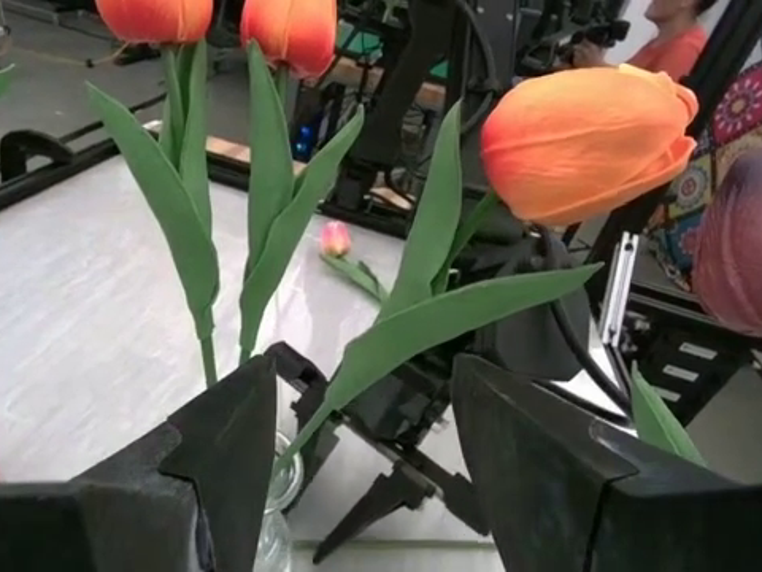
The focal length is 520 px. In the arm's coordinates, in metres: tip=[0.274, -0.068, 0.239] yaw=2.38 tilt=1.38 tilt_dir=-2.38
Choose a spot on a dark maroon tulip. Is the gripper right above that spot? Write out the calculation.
Dark maroon tulip: pixel (759, 235)
Spot straight below the gripper: below the image
Gap right in the image: about 0.075 m
Gap up in the image: about 0.017 m
Image right, in the arm's axes = (cos(yaw), sin(yaw)) = (cos(2.38), sin(2.38)) = (-0.724, 0.690)
Image up, in the arm's axes = (-sin(yaw), cos(yaw)) = (-0.690, -0.724)
Move = gap right * image right + gap up * image up = 0.075 * (-0.724, 0.690) + 0.017 * (-0.690, -0.724) = (-0.066, 0.039) m
Goal = tip + move = (0.274, -0.068) + (-0.066, 0.039) = (0.208, -0.029) m
Length of the move = sqrt((-0.066)^2 + 0.039^2) = 0.077 m
Lined up (within 0.02 m)? 0.077 >= 0.02, so no
